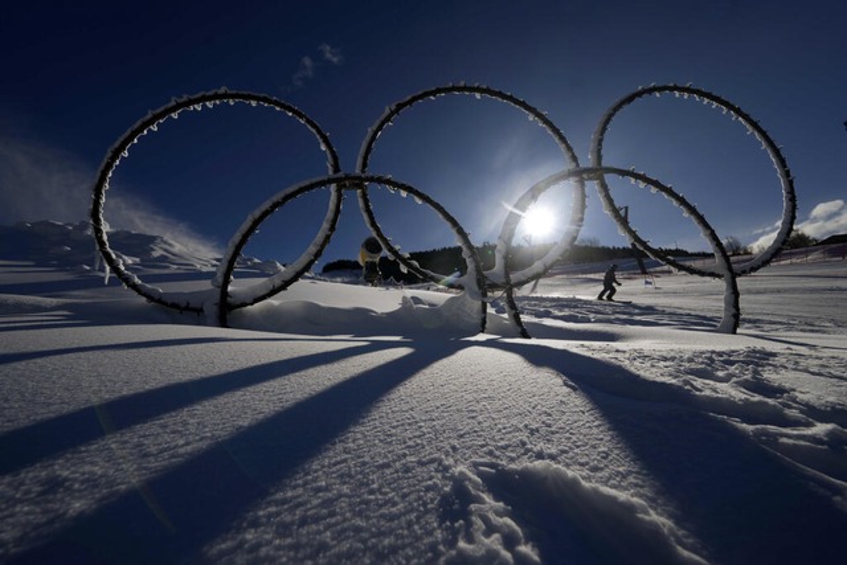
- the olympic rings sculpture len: 600 cm
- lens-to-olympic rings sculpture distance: 370 cm
